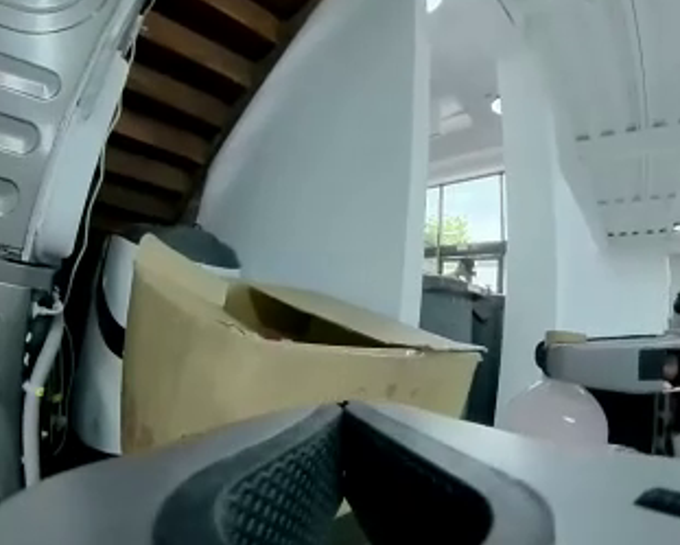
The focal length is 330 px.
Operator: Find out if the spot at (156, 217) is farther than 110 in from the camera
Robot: no
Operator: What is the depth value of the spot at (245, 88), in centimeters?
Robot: 154.3 cm
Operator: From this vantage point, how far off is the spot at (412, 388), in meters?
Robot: 0.508 m
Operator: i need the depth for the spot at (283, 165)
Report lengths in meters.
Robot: 1.467 m
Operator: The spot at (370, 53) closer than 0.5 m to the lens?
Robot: no
